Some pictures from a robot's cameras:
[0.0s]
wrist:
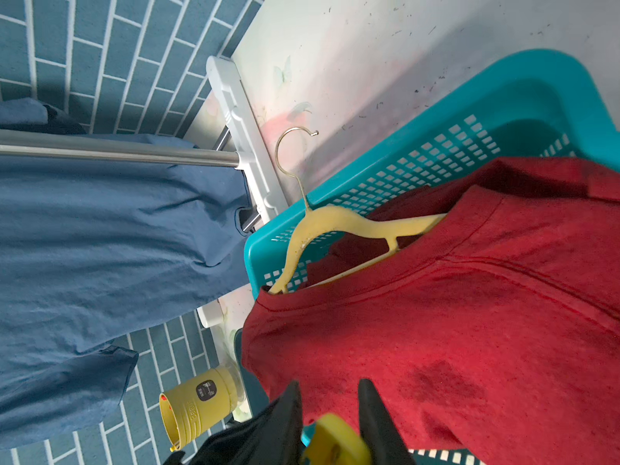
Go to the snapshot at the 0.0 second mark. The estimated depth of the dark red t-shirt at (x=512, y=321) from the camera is 14.4 centimetres.
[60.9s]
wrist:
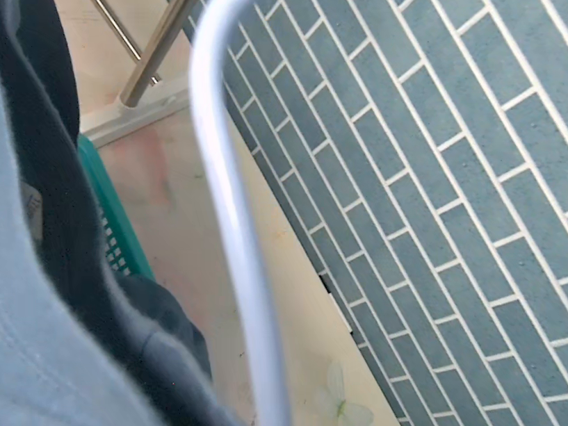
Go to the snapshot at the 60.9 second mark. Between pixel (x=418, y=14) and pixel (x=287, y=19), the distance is 19.0 centimetres.
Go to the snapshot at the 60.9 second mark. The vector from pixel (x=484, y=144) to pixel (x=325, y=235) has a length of 26.5 centimetres.
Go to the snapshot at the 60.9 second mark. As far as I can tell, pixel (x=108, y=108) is 58.2 centimetres from the camera.
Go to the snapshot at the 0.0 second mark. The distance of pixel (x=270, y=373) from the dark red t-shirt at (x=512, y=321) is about 27.3 centimetres.
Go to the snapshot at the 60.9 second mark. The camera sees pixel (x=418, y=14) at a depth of 56.4 centimetres.
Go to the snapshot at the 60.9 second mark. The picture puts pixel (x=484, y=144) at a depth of 56.1 centimetres.
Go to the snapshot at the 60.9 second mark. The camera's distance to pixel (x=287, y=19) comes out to 67.3 centimetres.
